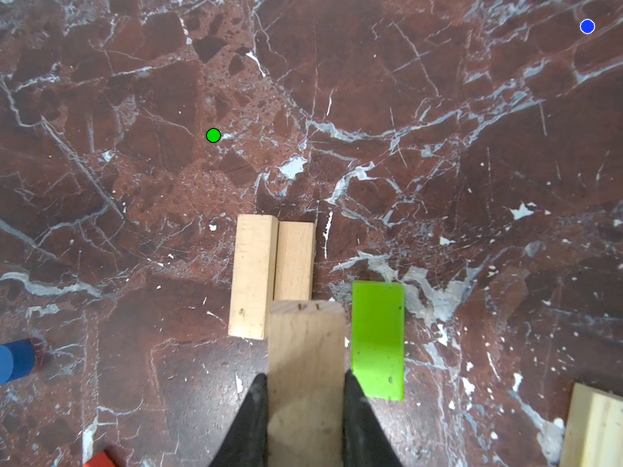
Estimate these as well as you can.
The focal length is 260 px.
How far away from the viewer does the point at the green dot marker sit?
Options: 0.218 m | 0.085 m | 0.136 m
0.218 m
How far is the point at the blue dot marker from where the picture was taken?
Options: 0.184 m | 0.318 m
0.184 m
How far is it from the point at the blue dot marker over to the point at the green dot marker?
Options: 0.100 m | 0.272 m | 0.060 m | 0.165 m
0.272 m
